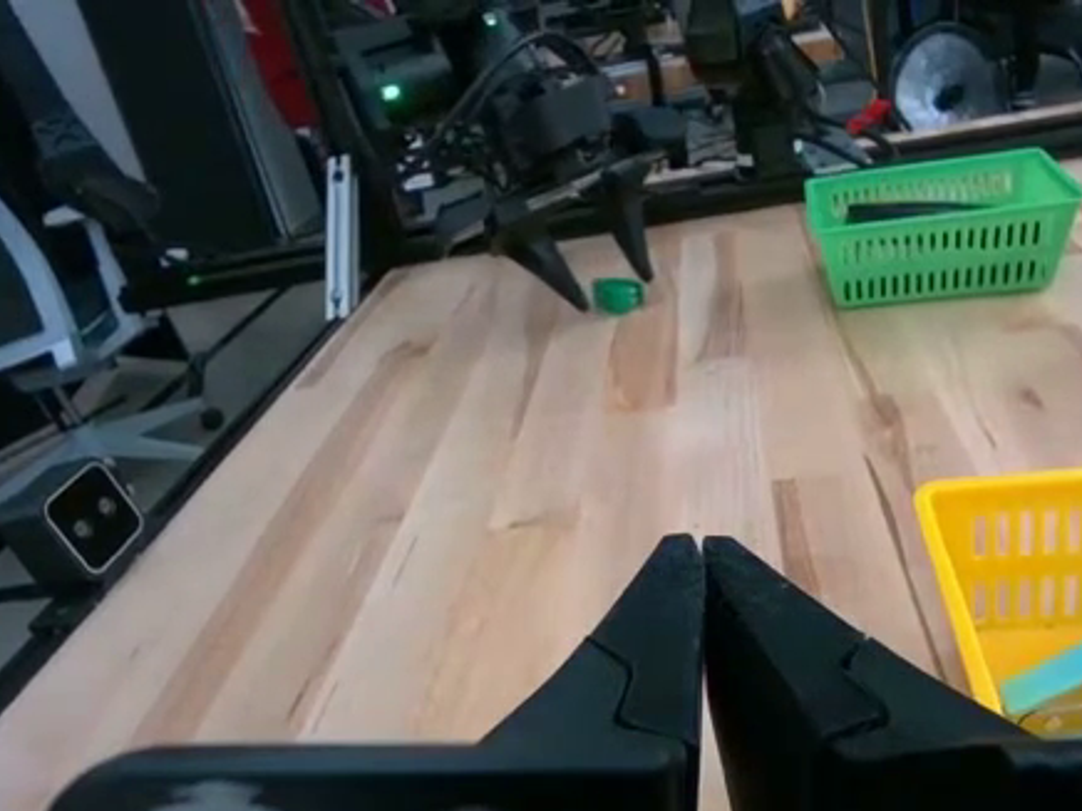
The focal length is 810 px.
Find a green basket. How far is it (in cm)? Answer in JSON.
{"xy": [966, 251], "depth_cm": 46.3}
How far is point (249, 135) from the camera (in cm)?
338.4
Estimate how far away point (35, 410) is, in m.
2.481
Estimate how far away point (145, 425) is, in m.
2.377
